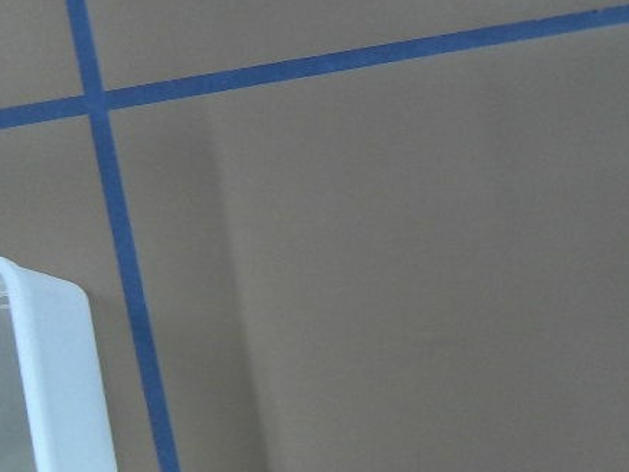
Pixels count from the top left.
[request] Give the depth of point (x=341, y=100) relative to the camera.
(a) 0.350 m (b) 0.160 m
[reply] (a) 0.350 m
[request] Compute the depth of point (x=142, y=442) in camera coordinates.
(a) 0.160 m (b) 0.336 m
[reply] (b) 0.336 m
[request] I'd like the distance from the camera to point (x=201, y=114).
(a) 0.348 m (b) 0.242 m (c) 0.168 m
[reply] (a) 0.348 m
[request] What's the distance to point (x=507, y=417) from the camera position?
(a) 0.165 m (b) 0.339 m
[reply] (b) 0.339 m
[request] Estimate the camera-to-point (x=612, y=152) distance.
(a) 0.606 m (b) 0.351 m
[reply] (b) 0.351 m
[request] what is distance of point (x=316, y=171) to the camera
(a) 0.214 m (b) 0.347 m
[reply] (b) 0.347 m
